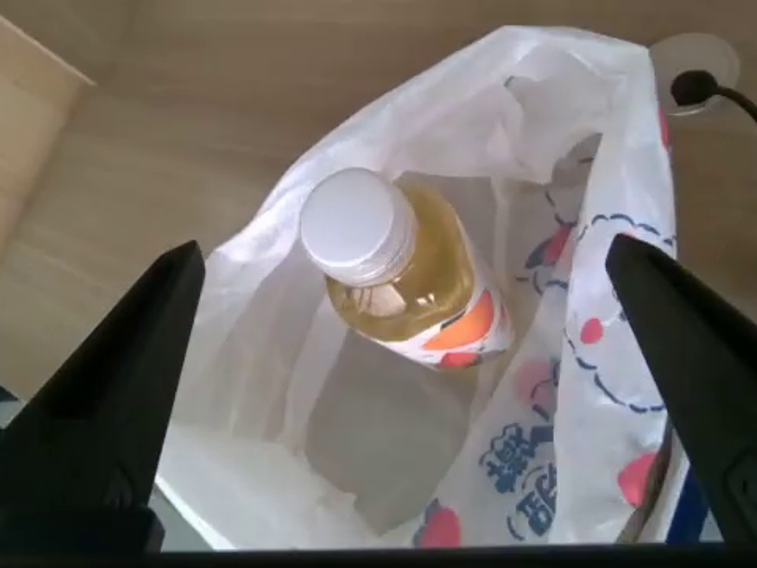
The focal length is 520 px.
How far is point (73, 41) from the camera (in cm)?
53.0
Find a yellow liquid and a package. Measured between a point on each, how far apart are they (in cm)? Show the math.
Yellow liquid: at (390, 310), depth ≈ 18.9 cm
Package: at (341, 447), depth ≈ 32.0 cm
Offset across the image ≈ 9.5 cm
Depth offset = 32.0 - 18.9 = 13.1 cm
Distance = √(offset across the image² + depth offset²) = √(9.5² + 13.1²) = 16.2 cm
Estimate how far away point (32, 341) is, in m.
0.482
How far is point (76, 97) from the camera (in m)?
0.571
